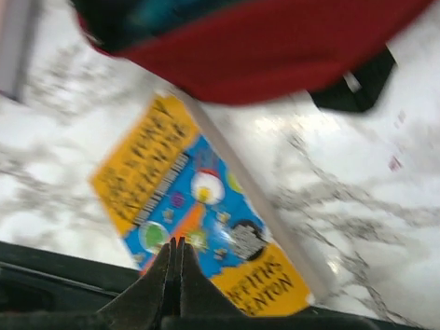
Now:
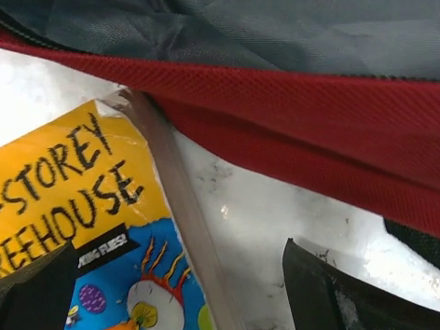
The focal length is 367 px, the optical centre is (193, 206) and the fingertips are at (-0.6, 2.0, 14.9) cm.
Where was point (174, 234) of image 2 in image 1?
[206, 141]
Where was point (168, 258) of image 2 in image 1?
[207, 156]
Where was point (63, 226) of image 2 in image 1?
[157, 166]
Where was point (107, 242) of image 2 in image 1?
[179, 164]
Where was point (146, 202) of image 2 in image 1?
[190, 132]
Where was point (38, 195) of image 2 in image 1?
[142, 155]
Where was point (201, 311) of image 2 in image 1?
[227, 174]
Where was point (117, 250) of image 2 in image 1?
[184, 165]
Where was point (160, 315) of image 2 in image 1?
[211, 190]
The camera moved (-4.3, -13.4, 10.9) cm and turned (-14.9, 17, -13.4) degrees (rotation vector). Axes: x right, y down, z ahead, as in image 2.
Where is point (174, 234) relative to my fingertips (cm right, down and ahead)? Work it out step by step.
In image 1: (206, 141)
Lens distortion: small
With the camera's turn undone = (206, 141) rotated by (14.9, -17, 13.4) degrees = (121, 24)
Shift in y = 24 − 234 = -210 px
Pixels from centre = 24 − 206 = -182 px
Depth = (focal length × move down − pixels from centre × move ahead) ÷ shift = (367 × (-13.4) − (-182) × 10.9) ÷ (-210) = (-4917.8 − (-1983.8)) ÷ (-210) = -2934 ÷ (-210) = 14.0 cm
Right of the camera = (x − centre x) × depth ÷ focal length = (174 − 193) × 14.0 ÷ 367 = -0.7 cm
Down from the camera = (y − centre y) × depth ÷ focal length = (234 − 206) × 14.0 ÷ 367 = 1.1 cm
From the fingertips = (right, down, depth) − fingertips = (-0.7, 1.1, 14.0) − (-0.6, 2.0, 14.9) = (-0.1, -0.9, -0.9) cm
Between the fingers? maybe
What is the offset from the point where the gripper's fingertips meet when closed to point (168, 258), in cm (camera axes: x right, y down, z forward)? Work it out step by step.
In image 1: (207, 156)
Lens distortion: small
With the camera's turn undone = (207, 156) rotated by (14.9, -17, 13.4) degrees = (118, 42)
Shift in y = 42 − 258 = -216 px
Pixels from centre = 42 − 206 = -164 px
Depth = (focal length × move down − pixels from centre × move ahead) ÷ shift = (367 × (-13.4) − (-164) × 10.9) ÷ (-216) = (-4917.8 − (-1787.6)) ÷ (-216) = -3130.2 ÷ (-216) = 14.5 cm
Right of the camera = (x − centre x) × depth ÷ focal length = (168 − 193) × 14.5 ÷ 367 = -1.0 cm
Down from the camera = (y − centre y) × depth ÷ focal length = (258 − 206) × 14.5 ÷ 367 = 2.1 cm
From the fingertips = (right, down, depth) − fingertips = (-1.0, 2.1, 14.5) − (-0.6, 2.0, 14.9) = (-0.4, 0.1, -0.4) cm
Between the fingers? yes
